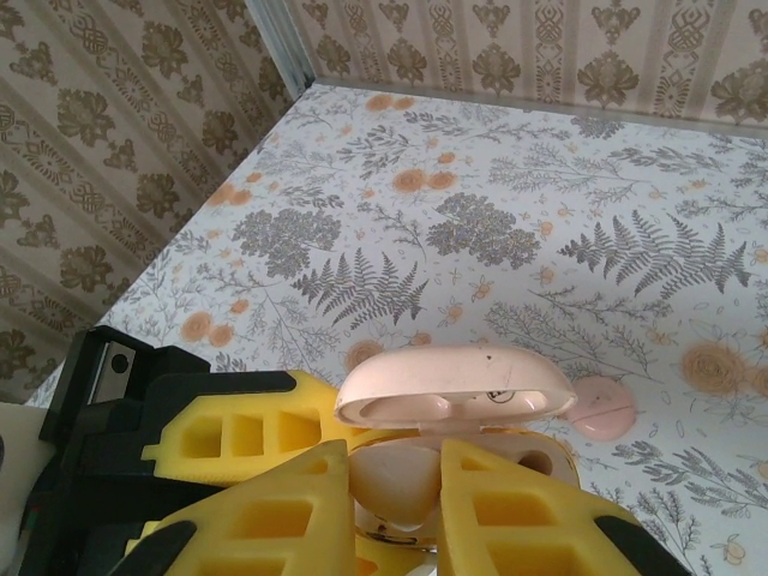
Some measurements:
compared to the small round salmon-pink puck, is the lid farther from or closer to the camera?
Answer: Closer.
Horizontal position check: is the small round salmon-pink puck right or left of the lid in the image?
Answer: Right.
